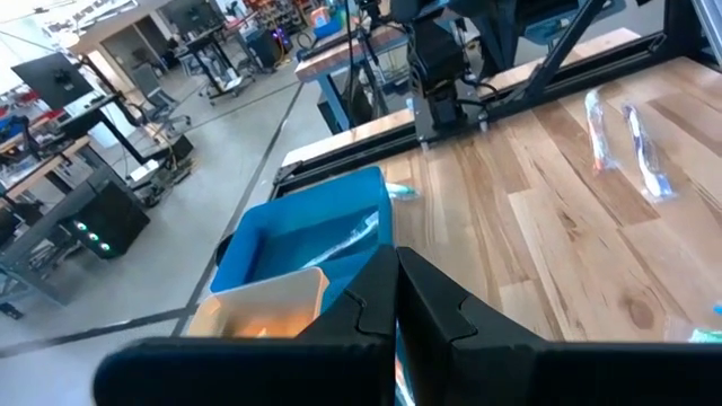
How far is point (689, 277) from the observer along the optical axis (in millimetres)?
318

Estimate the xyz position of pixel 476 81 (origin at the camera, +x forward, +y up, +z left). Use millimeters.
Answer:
(680, 232, -212)

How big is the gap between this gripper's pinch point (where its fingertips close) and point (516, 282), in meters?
0.324

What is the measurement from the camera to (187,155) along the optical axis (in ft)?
14.710

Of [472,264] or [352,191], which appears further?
[352,191]

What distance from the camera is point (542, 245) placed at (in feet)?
1.339

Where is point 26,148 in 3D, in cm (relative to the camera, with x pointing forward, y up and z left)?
(315.7, 50.5, 294.6)

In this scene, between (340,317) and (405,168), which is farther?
(405,168)

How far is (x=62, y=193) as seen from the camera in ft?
10.813

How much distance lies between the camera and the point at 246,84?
574.7 centimetres

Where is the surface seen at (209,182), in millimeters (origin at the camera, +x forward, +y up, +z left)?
(3526, 231, 1490)

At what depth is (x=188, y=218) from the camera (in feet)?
10.141

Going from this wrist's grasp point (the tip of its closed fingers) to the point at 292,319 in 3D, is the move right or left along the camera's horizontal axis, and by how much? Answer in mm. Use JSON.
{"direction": "left", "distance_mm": 103}

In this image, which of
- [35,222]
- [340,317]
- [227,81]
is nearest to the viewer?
[340,317]

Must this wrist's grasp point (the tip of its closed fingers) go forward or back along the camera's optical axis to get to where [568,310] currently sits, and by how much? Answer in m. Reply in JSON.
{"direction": "forward", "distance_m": 0.233}

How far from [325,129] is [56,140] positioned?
7.950ft

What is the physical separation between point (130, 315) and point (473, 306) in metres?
2.797

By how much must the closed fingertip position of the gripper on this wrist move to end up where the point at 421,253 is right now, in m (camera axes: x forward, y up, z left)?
(0.369, -0.043, -0.066)

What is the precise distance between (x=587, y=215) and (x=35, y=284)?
3.653m

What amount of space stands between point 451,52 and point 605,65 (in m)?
0.262

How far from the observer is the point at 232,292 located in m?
0.481

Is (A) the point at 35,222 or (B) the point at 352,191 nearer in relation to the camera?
(B) the point at 352,191

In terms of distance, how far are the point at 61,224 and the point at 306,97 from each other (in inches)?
103.22

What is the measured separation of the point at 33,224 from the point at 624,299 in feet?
12.274

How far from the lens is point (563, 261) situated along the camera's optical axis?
382mm

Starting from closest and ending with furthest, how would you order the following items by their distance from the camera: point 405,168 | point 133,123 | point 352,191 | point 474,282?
point 474,282 → point 352,191 → point 405,168 → point 133,123

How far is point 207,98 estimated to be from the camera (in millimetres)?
5804
